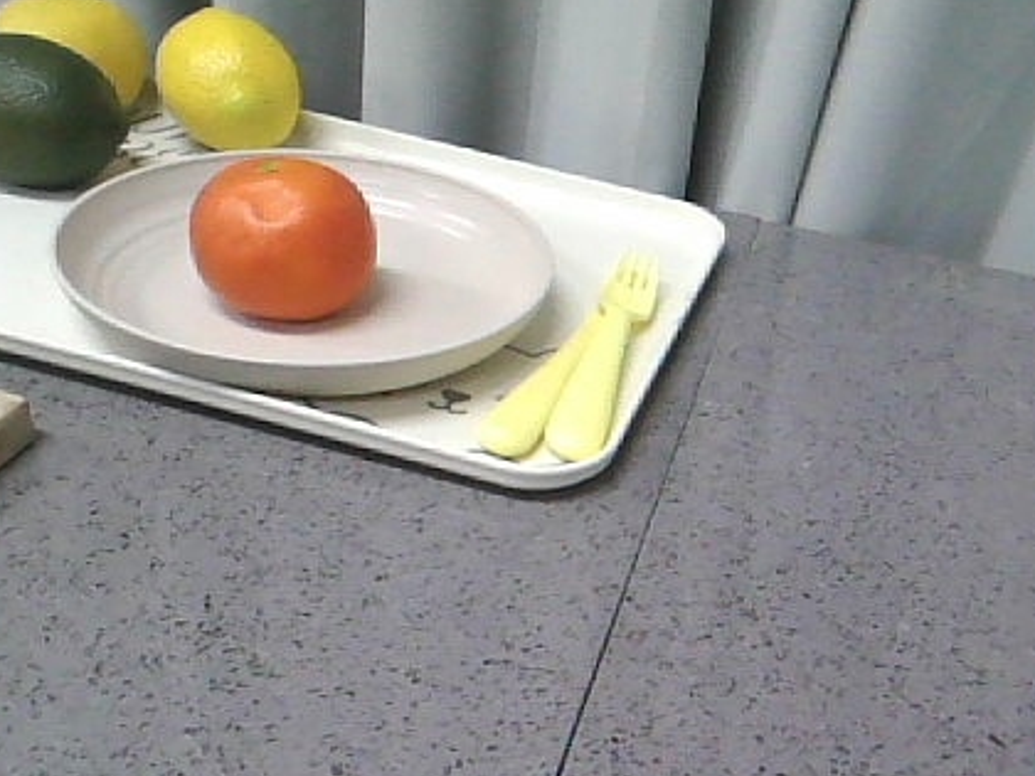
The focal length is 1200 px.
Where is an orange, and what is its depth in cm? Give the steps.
Pixel: (279, 222)
Edges: (190, 237), (375, 237)
Size in the image = 375 - 190 = 185 px
Actual size ≈ 6.9 cm
Depth = focal length × actual size / size in the image = 1200 × 6.9 / 185 = 44.8 cm
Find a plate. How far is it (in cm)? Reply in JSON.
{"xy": [466, 269], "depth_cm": 54.5}
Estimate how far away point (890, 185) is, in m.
0.630
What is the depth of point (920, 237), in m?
0.656
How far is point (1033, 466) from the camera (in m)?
0.485
